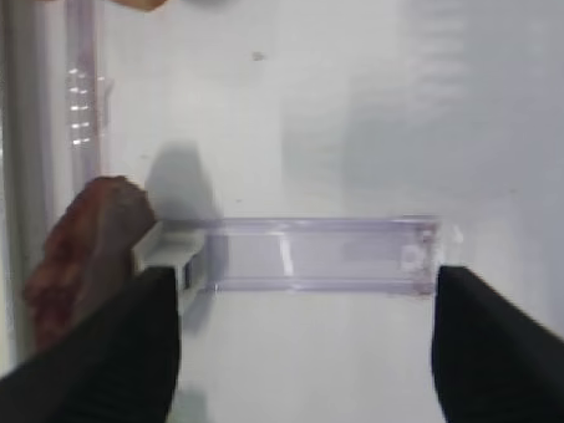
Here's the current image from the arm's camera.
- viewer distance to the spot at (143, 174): 11 in.
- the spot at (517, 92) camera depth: 10 in.
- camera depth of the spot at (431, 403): 11 in.
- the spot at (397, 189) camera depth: 10 in.
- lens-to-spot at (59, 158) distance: 11 in.
